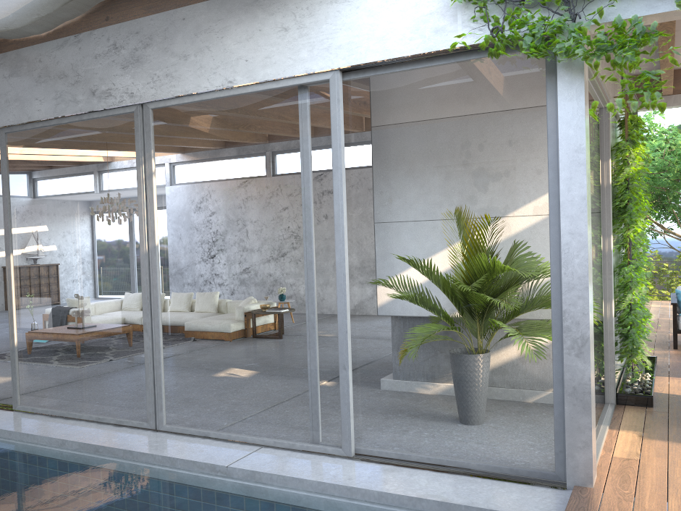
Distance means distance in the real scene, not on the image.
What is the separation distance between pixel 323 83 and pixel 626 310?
3316 mm

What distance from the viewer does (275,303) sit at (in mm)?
4790

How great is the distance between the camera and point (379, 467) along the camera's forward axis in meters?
4.33

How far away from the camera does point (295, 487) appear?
165 inches

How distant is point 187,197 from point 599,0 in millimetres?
3220

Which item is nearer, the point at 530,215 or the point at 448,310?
the point at 530,215

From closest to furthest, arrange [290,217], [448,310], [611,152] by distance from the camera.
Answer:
1. [448,310]
2. [290,217]
3. [611,152]

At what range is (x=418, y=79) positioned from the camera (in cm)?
430

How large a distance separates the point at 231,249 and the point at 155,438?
65.6 inches

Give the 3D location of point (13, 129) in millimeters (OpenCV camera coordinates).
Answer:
(-3090, -1193, 6051)

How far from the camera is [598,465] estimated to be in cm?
416

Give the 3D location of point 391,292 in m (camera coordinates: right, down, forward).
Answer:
(0.36, 0.26, 4.45)

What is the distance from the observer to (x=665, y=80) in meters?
3.45

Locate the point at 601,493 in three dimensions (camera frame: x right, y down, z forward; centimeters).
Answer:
(151, 138, 372)

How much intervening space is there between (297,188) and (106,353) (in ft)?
7.86

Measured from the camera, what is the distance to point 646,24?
374cm

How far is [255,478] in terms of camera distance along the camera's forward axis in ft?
14.3

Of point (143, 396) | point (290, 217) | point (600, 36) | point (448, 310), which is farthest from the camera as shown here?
point (143, 396)

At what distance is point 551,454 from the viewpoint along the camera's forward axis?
157 inches

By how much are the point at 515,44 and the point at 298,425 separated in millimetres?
2995

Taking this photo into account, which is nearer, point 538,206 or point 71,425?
point 538,206

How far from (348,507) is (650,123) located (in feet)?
48.8

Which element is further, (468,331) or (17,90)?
(17,90)
